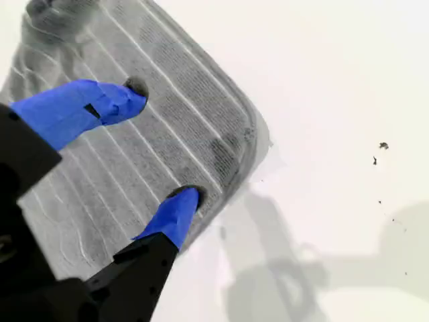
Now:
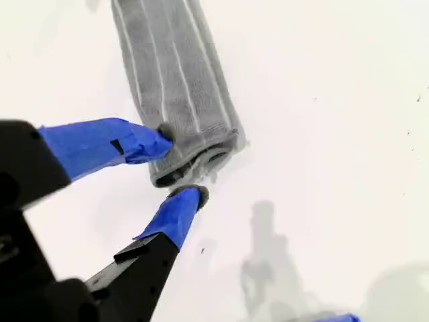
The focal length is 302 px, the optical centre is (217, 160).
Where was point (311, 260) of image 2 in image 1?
out of view
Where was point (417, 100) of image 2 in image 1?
[374, 161]
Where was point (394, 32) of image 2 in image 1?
[320, 88]
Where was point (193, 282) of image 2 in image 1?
out of view
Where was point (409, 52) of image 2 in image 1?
[345, 107]
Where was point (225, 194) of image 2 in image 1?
[200, 306]
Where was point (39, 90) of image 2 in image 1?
out of view
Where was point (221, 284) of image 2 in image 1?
out of view
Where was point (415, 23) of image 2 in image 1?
[339, 72]
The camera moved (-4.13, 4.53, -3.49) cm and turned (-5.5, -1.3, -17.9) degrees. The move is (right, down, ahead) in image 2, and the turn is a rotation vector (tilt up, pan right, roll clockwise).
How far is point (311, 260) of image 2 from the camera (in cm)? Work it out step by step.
Same point in image 1: out of view, so can't triangulate
Depth ≈ 21.4 cm
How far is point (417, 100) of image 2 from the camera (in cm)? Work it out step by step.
Same point in image 1: (374, 161)
Lens distortion: small
Without the rotation = (374, 161) rotated by (5.5, 1.3, 17.9) degrees = (379, 182)
Disparity in y = 182 - 100 = 82 px
Pixels from centre = 182 - 160 = 22 px
Depth = (focal length * move down - pixels from centre * move ahead) / disparity = (302 * 4.53 - 22 * (-3.49)) / 82 = (1368.06 - (-76.78)) / 82 = 1444.84 / 82 = 17.6 cm
